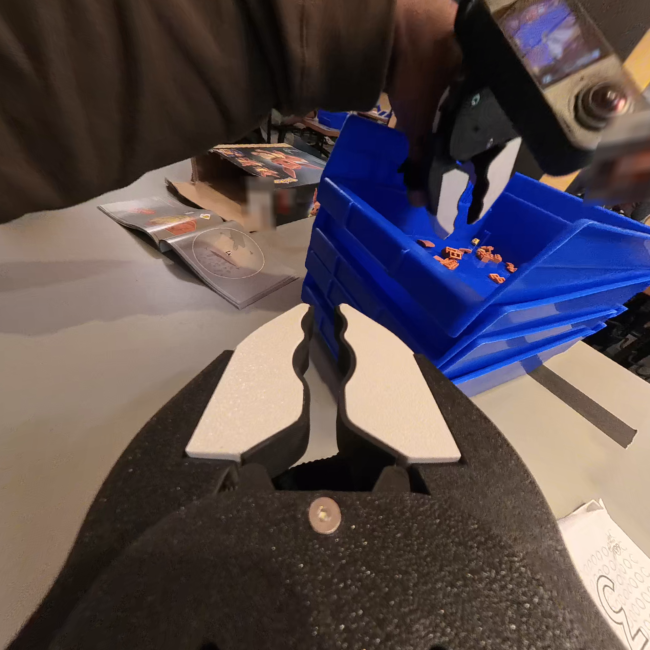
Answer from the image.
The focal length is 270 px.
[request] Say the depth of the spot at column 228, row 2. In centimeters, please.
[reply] Roughly 16.8 centimeters.
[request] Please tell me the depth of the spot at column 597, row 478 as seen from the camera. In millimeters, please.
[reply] About 287 millimeters from the camera.
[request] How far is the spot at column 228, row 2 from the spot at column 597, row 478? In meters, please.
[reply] 0.514 meters or so.
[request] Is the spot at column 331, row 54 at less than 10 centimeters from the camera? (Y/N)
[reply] N
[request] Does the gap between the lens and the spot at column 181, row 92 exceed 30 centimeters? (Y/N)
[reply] N
